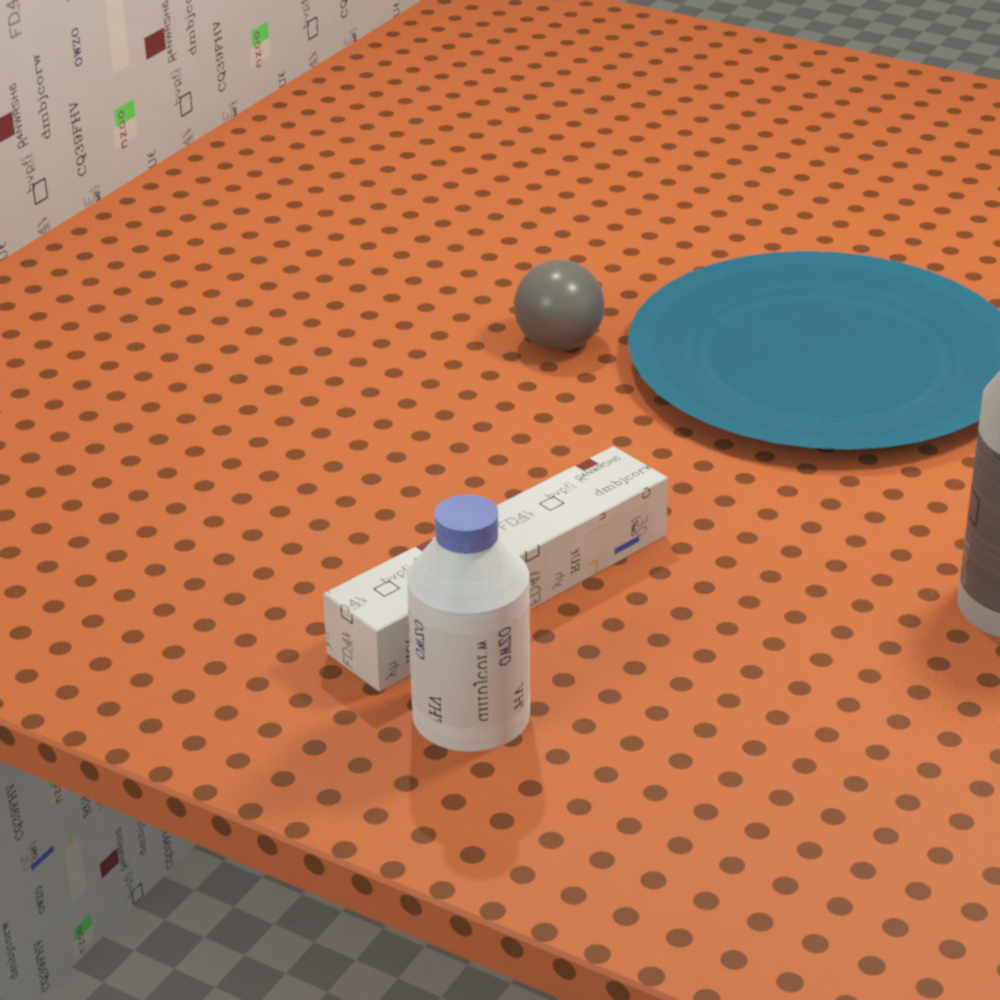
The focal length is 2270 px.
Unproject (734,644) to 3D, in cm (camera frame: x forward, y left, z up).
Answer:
(117.5, -12.1, -7.5)

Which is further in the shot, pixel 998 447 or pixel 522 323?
pixel 522 323

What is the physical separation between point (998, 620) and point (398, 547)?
0.325 metres

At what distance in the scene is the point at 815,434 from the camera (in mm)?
1319

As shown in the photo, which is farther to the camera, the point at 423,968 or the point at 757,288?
the point at 423,968

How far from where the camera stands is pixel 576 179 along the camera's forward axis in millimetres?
1627

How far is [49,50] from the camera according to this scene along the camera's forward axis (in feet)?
4.980

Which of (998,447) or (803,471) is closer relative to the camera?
(998,447)

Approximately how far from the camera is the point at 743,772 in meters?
1.092

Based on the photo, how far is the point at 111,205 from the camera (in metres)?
1.601

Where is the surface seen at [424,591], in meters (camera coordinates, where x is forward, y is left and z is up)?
(1.068, 0.035, -0.043)

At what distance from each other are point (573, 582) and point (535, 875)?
0.732 ft

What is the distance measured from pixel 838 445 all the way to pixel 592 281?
0.197 meters

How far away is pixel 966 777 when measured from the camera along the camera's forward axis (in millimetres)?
1087

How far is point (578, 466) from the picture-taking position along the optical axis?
1.244 m

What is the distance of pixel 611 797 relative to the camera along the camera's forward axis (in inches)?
42.45

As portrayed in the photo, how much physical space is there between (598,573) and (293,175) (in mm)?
532
